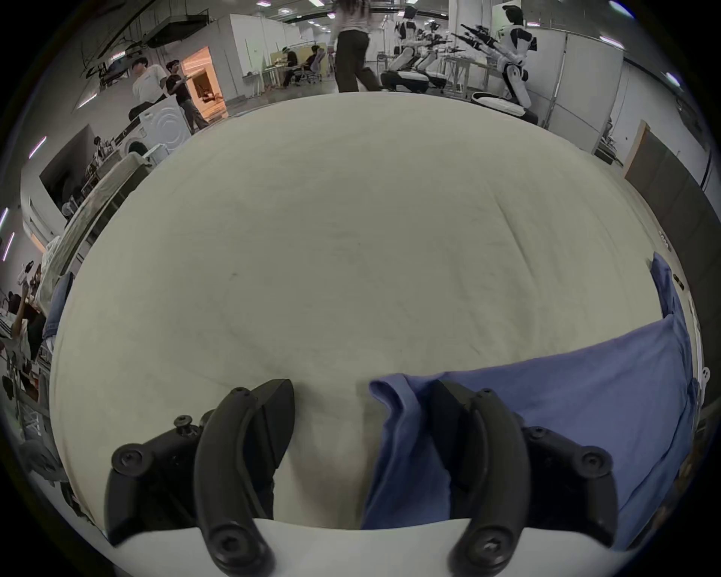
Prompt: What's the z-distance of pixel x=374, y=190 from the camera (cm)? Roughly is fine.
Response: 18 cm from the camera.

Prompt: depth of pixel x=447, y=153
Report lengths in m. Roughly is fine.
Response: Depth: 0.22 m.

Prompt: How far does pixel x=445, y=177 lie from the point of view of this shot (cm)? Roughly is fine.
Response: The depth is 18 cm.

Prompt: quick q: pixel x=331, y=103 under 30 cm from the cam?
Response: No

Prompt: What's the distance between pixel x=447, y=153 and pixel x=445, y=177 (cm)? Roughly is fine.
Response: I get 7 cm.

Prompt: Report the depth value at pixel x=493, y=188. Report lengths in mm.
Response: Roughly 176 mm from the viewpoint.

